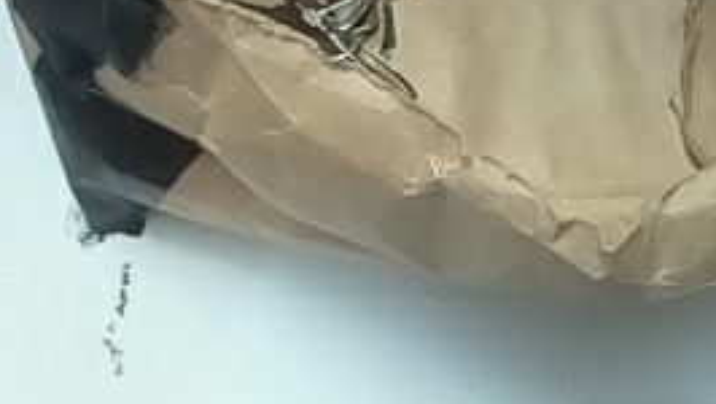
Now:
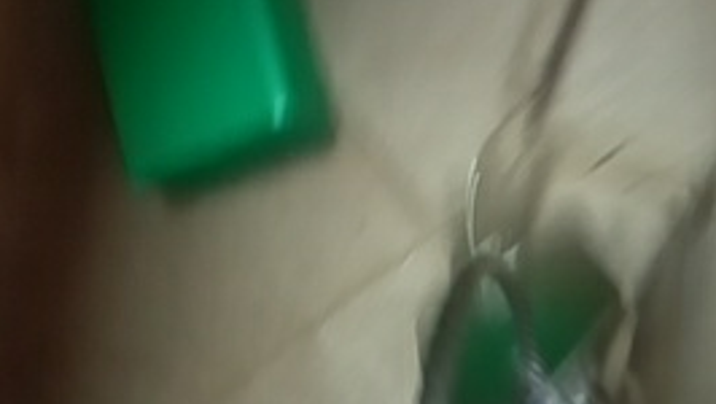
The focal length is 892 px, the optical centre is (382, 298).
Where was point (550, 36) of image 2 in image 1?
out of view
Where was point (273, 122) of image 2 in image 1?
out of view
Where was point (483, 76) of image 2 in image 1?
out of view
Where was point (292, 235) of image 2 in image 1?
out of view
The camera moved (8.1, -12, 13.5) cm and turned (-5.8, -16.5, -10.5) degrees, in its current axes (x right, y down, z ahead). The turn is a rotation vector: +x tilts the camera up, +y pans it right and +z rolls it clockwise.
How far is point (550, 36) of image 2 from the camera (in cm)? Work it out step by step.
In image 1: out of view, so can't triangulate
Estimated depth ≈ 12.6 cm
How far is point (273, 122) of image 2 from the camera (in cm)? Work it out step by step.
In image 1: out of view, so can't triangulate
Estimated depth ≈ 12.4 cm
